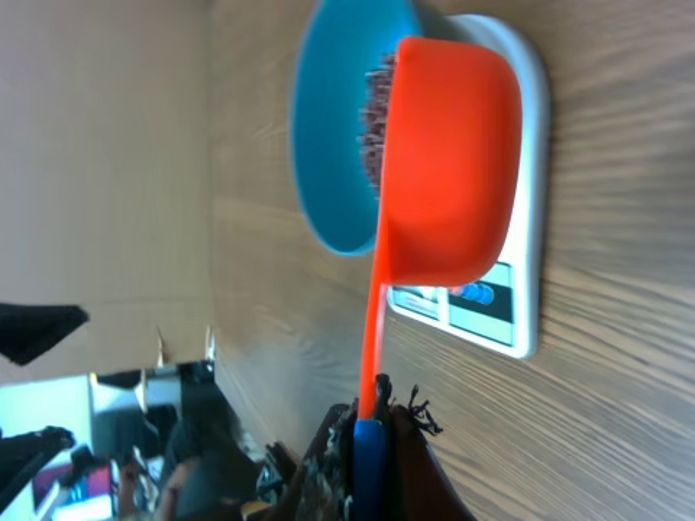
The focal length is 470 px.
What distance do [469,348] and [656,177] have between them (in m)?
0.178

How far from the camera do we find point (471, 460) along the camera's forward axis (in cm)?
35.3

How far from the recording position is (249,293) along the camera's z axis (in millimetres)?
823

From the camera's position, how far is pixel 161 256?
1027mm

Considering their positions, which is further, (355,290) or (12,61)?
(12,61)

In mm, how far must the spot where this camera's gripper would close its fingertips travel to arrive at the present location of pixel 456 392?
289

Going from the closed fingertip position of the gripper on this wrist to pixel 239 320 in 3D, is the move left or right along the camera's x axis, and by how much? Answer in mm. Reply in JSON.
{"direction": "left", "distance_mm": 204}

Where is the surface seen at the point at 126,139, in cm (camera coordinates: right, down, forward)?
(-42.4, -23.4, 93.8)

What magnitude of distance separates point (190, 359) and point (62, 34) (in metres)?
0.684

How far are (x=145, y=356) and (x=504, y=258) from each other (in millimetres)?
967

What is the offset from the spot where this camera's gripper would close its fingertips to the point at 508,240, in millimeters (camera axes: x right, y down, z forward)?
(92, -46, 187)

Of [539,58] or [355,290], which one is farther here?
[355,290]

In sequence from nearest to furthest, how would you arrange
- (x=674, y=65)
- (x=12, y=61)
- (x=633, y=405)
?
1. (x=674, y=65)
2. (x=633, y=405)
3. (x=12, y=61)

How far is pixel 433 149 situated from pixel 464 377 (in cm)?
29.4

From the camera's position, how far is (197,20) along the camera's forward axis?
93.5 cm

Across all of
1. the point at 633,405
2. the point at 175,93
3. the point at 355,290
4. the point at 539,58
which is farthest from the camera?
the point at 175,93

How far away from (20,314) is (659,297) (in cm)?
40.6

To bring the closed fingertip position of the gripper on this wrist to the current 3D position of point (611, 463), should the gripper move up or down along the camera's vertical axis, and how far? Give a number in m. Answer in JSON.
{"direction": "down", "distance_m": 0.080}

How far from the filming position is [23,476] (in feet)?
0.963

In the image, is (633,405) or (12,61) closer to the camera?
(633,405)

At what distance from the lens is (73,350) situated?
0.990 metres

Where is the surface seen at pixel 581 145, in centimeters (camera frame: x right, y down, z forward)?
(13.4, -6.6, 25.8)

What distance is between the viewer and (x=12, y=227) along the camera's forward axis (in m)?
0.891

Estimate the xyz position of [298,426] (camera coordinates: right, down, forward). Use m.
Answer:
(-0.066, 0.230, 0.658)

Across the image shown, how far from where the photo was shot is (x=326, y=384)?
22.61 inches

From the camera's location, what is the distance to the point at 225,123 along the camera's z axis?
0.907 metres

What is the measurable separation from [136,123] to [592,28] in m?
0.888
